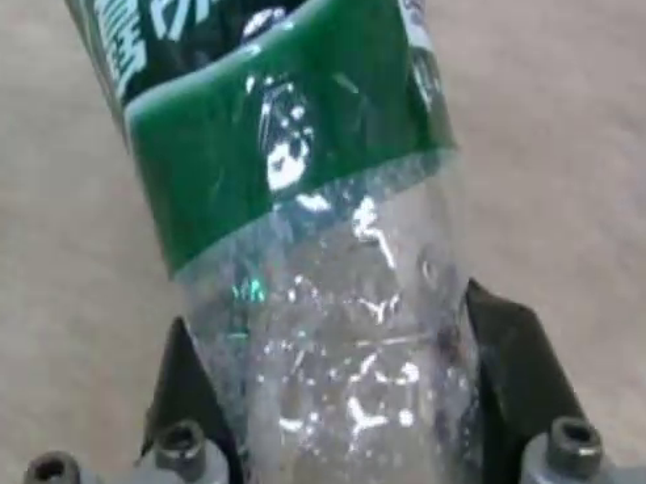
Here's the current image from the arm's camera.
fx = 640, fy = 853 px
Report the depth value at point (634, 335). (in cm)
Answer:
I'd say 21.4cm.
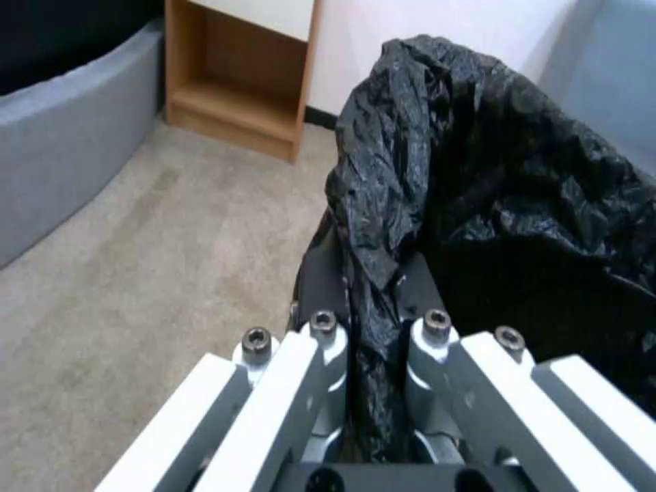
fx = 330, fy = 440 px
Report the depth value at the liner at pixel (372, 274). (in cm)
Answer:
I'd say 10.1cm.
